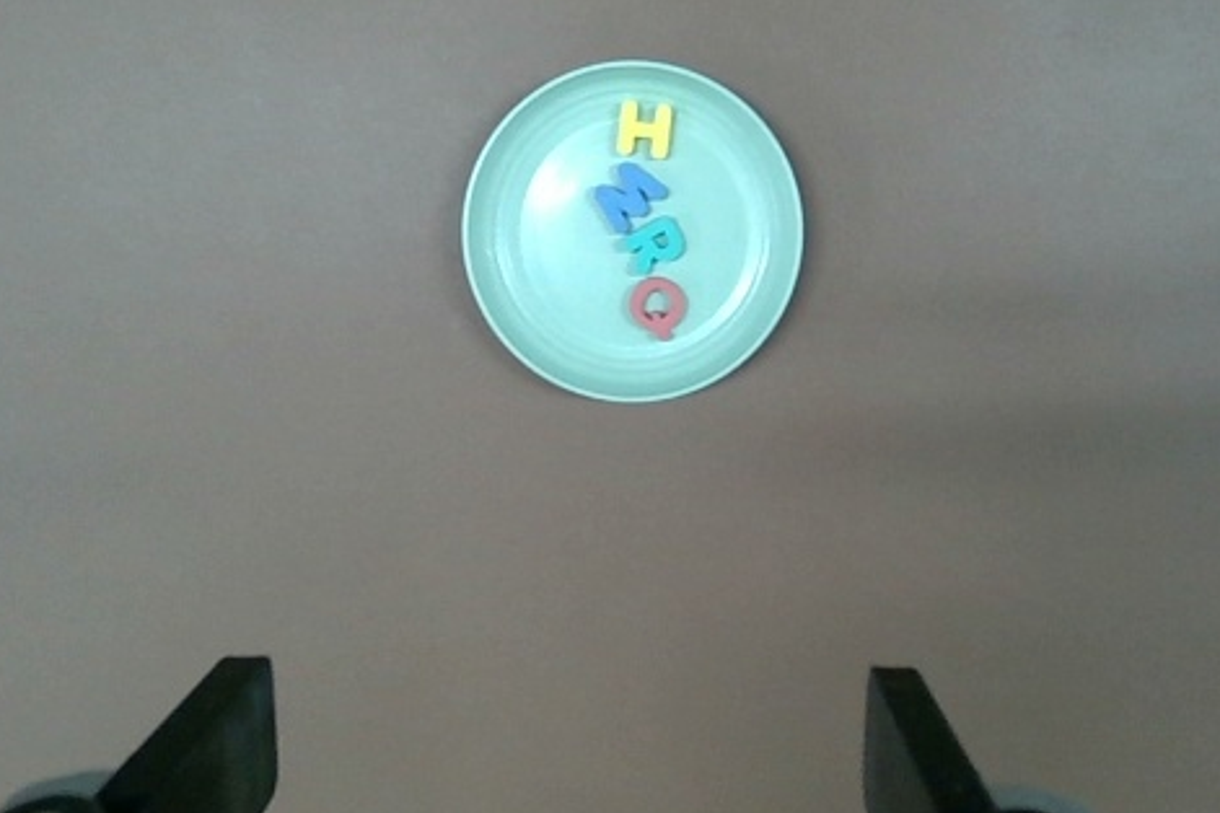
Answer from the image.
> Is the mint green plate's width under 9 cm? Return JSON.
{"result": false}
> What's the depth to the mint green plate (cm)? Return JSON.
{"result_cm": 61.1}
